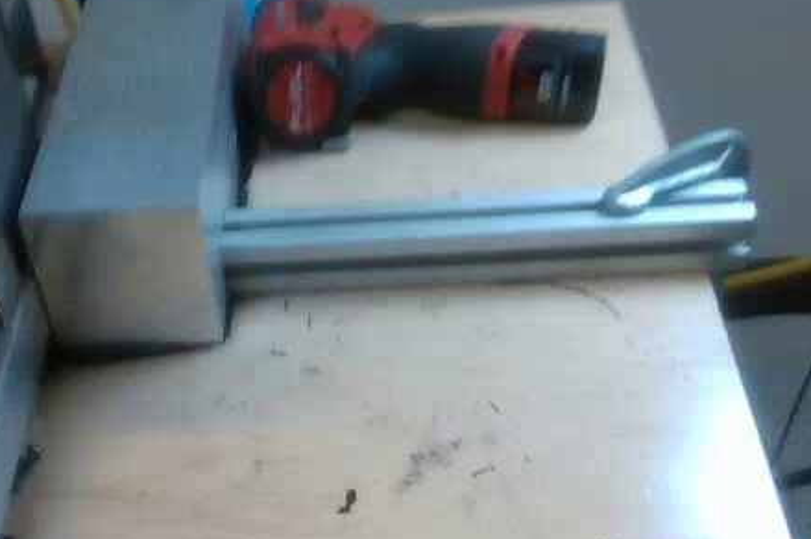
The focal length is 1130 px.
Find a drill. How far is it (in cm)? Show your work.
Position in the image: (326, 65)
Endpoints: (246, 58), (592, 115)
Span in pixels = sqrt((592 - 246)**2 + (115 - 58)**2) = 351 px
Physical span ~ 18.9 cm
Distance from the camera = focal length * physical span / span in pixels = 1130 * 18.9 / 351 = 60.8 cm
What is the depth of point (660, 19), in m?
1.21
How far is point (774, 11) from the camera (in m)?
1.21
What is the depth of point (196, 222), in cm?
47.3
